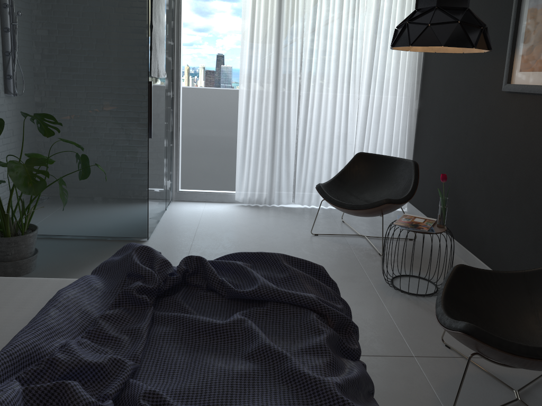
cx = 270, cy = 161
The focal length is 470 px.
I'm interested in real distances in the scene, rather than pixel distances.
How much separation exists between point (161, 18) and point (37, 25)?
37.6 inches

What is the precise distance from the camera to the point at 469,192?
3651 millimetres

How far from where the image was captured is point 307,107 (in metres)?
4.71

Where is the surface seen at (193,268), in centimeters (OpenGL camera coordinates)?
(-30, -42, -181)

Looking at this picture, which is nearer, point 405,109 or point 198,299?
point 198,299

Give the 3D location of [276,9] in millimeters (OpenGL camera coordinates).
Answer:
(55, 1500, -4606)

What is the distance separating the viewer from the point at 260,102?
15.4ft

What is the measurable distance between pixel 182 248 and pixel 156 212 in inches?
24.0

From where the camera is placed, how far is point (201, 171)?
496 centimetres

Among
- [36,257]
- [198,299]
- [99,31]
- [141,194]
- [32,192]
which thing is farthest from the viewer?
[141,194]

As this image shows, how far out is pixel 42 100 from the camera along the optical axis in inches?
139

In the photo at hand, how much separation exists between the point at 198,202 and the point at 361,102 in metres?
2.00

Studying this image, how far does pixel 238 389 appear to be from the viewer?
1263 millimetres

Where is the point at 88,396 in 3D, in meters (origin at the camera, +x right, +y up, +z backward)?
(-0.43, -0.56, -1.11)

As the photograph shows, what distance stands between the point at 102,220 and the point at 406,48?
2.63 m

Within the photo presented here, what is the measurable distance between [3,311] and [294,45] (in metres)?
3.58

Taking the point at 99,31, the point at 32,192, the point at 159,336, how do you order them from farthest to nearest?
the point at 99,31 → the point at 32,192 → the point at 159,336

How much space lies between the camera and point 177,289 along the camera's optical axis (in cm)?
181

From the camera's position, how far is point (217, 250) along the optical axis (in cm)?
364

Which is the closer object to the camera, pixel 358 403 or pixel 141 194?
pixel 358 403

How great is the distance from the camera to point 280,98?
4765mm

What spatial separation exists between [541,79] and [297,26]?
2405 millimetres

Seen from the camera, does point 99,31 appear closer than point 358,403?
No
